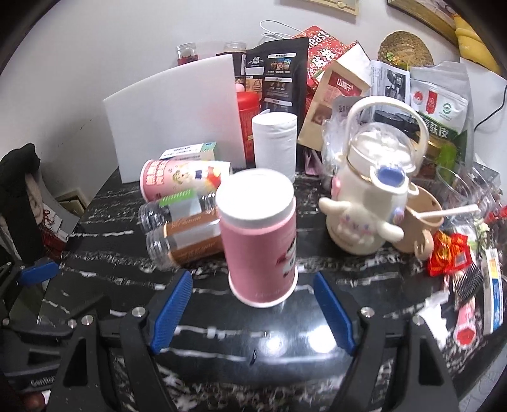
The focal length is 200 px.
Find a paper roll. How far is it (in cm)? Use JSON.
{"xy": [273, 139], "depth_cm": 28.3}
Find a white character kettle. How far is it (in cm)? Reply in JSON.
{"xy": [367, 202], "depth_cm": 17.4}
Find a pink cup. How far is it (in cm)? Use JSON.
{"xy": [261, 240], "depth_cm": 13.9}
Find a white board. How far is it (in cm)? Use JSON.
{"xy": [177, 114], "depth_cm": 34.3}
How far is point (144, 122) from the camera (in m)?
0.355
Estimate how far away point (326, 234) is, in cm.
27.9
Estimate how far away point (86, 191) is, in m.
0.734
